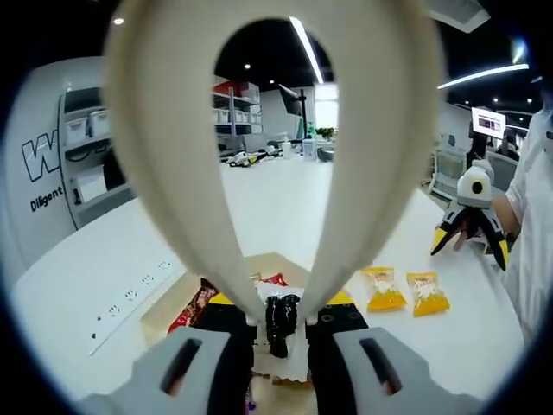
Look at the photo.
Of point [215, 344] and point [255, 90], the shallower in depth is point [215, 344].
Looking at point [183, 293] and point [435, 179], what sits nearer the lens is point [183, 293].
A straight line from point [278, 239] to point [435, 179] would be 2291 millimetres long.
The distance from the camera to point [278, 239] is 321 millimetres.
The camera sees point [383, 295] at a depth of 163 millimetres.
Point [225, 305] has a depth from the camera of 80 millimetres.
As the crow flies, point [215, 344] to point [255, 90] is 5001 millimetres.
